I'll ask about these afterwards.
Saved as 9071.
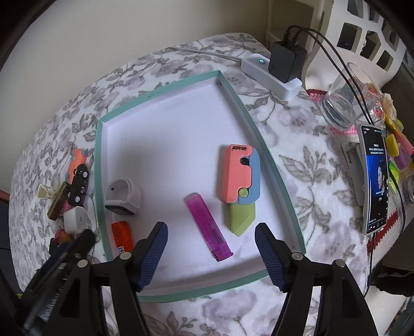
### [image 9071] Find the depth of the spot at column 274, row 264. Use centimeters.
The camera is separated from the spot at column 274, row 264 by 7.4 centimetres.

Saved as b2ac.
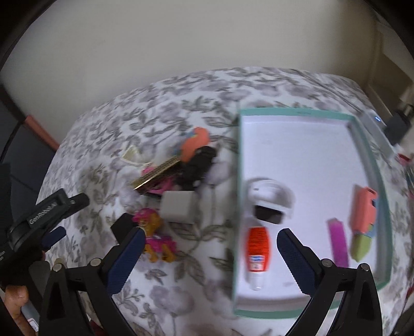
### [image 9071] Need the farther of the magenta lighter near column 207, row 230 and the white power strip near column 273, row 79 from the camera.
Depth comparison of the magenta lighter near column 207, row 230 and the white power strip near column 273, row 79: the farther is the white power strip.

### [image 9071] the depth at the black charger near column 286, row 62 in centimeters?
The distance from the camera to the black charger near column 286, row 62 is 16.4 centimetres.

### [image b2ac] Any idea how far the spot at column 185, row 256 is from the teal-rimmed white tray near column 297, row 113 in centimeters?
distance from the spot at column 185, row 256 to the teal-rimmed white tray near column 297, row 113 is roughly 28.9 centimetres

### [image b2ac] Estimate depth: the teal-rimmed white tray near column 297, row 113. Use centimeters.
The distance from the camera to the teal-rimmed white tray near column 297, row 113 is 22.7 centimetres.

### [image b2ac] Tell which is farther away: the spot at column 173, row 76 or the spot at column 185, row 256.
Of the spot at column 173, row 76 and the spot at column 185, row 256, the one sitting further away is the spot at column 173, row 76.

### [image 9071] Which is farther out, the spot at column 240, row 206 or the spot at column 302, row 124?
Of the spot at column 240, row 206 and the spot at column 302, row 124, the more remote from the camera is the spot at column 302, row 124.

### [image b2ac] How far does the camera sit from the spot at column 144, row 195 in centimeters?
Seen from the camera, the spot at column 144, row 195 lies at a depth of 25.5 centimetres.

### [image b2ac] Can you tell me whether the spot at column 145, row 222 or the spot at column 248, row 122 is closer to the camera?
Checking the spot at column 145, row 222 against the spot at column 248, row 122, the one with less depth is the spot at column 145, row 222.

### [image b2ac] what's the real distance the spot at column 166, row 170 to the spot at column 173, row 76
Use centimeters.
distance from the spot at column 166, row 170 to the spot at column 173, row 76 is roughly 40.7 centimetres

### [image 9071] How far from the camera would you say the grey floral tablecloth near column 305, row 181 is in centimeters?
Looking through the camera, the grey floral tablecloth near column 305, row 181 is about 18.6 centimetres away.

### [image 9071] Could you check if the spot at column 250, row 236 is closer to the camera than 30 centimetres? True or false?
true

